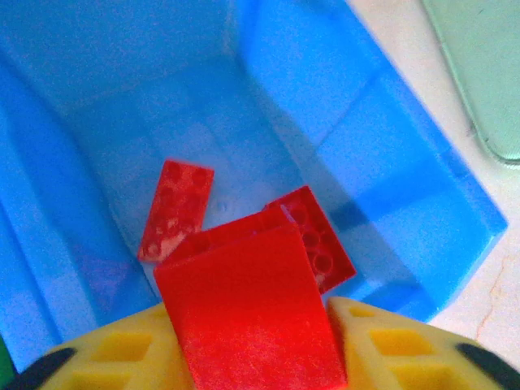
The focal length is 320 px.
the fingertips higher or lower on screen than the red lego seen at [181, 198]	lower
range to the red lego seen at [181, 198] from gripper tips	11 centimeters
